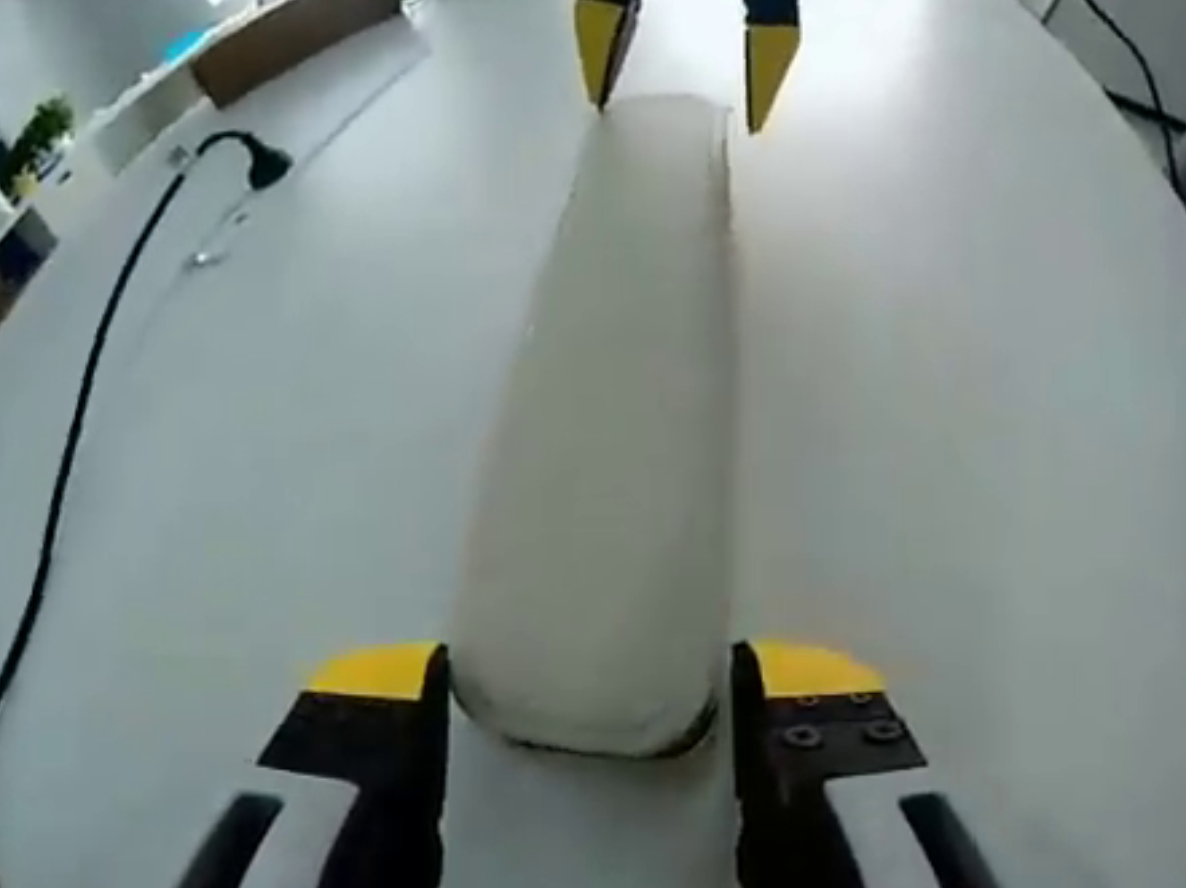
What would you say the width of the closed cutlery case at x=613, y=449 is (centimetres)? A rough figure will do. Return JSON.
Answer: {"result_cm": 6}
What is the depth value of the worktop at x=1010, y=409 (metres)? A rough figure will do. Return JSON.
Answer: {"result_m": 0.15}
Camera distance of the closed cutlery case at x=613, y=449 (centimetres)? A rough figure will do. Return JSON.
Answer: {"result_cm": 13}
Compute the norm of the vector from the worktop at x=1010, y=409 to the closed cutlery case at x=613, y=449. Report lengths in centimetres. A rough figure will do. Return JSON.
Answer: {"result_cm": 13}
